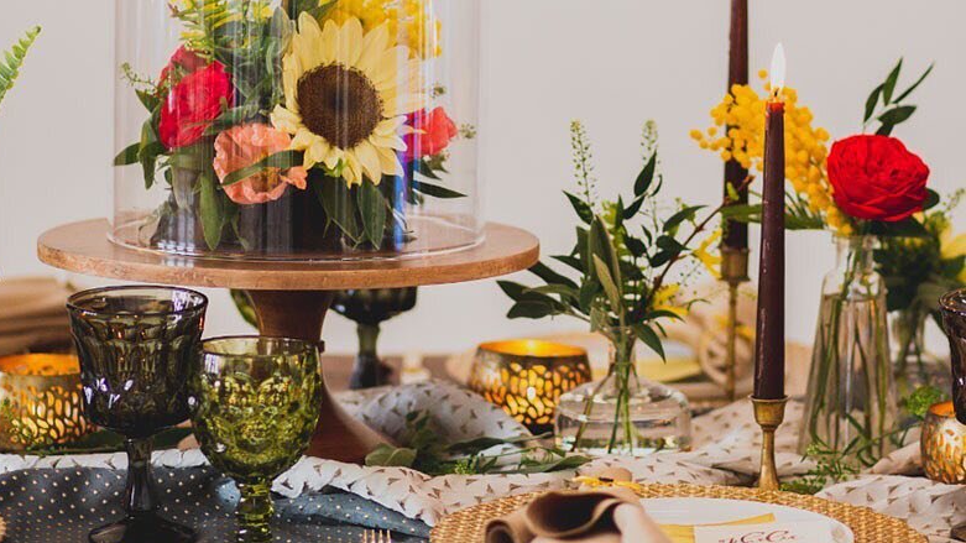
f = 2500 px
Question: What's the depth of the wooden cake stand at (292,291) in this frame? [cm]
Answer: 190 cm

Question: Please, the length of the wooden cake stand at (292,291)? [cm]
Answer: 37 cm

